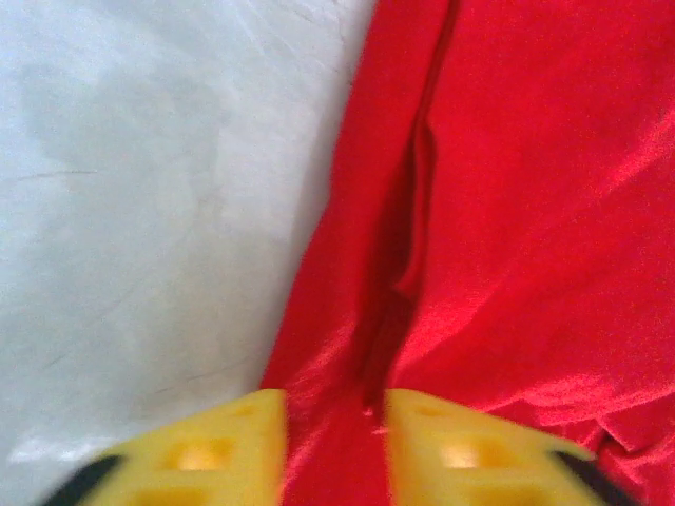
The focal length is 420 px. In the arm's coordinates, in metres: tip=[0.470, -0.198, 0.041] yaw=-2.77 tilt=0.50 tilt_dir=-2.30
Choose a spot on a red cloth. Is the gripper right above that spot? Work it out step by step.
Red cloth: at (506, 211)
Going straight down, the gripper lands at: (320, 394)
Gap right in the picture ≈ 0.051 m
Gap up in the picture ≈ 0.041 m
Picture right, in the arm's axes = (cos(yaw), sin(yaw)) = (cos(-2.77), sin(-2.77)) = (-0.932, -0.363)
Picture up, in the arm's axes = (-sin(yaw), cos(yaw)) = (0.363, -0.932)
Move = gap right × picture right + gap up × picture up = 0.051 × (-0.932, -0.363) + 0.041 × (0.363, -0.932) = (-0.033, -0.057) m
Target = tip + move = (0.470, -0.198) + (-0.033, -0.057) = (0.437, -0.255) m
Distance to move = √((-0.033)² + (-0.057)²) = 0.066 m
Lined up (within 0.02 m)? 0.066 ≥ 0.02, so no
